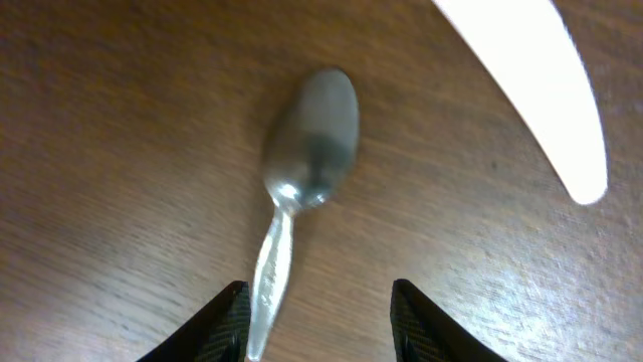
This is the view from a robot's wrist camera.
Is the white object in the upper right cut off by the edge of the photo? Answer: Yes, part of the white object runs out of the photo.
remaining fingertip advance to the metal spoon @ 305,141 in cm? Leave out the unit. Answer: 2.3
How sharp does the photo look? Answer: The photo looks soft and slightly blurry.
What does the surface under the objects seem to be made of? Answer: Dark brown wood
